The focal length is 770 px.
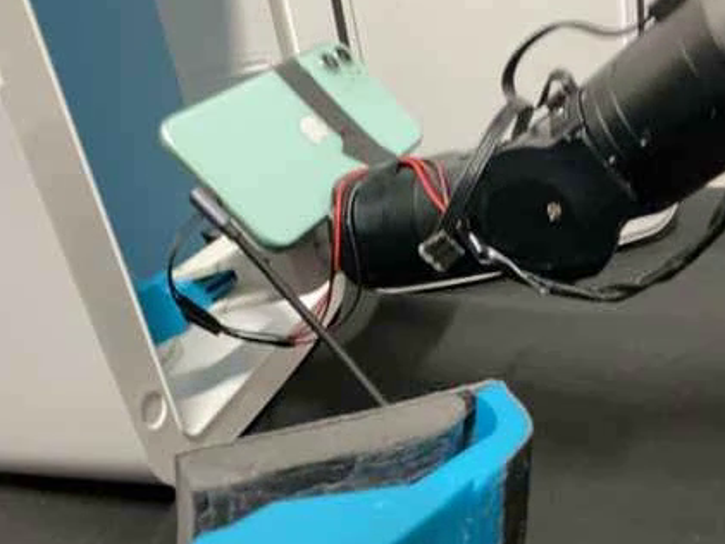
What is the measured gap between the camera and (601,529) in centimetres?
33.2

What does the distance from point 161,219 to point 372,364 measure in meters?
0.18

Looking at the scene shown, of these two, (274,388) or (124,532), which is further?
(274,388)

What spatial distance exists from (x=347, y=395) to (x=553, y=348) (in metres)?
0.13

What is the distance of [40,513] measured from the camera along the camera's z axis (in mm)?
425

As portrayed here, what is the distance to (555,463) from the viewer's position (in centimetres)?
37.9

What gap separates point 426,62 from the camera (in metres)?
0.55

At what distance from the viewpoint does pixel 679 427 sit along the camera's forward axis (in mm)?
385

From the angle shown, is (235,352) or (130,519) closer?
(130,519)

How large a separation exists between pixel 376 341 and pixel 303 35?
21.2 centimetres

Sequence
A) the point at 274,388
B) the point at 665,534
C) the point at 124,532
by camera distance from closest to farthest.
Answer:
1. the point at 665,534
2. the point at 124,532
3. the point at 274,388

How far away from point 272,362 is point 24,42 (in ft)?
0.78

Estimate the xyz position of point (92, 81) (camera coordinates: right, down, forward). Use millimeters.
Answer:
(-164, -115, 492)

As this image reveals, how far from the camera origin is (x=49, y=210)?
333 mm

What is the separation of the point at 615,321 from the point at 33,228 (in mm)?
348

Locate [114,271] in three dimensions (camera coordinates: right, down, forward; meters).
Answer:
(-0.113, 0.000, 0.361)

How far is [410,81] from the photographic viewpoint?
1.802ft

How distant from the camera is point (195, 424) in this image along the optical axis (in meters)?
0.42

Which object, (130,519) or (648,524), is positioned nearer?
(648,524)

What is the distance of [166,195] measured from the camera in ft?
1.81

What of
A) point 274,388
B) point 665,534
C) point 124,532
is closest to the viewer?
point 665,534

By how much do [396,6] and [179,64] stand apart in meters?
0.15

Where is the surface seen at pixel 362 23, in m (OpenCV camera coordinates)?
(0.001, -0.166, 0.534)
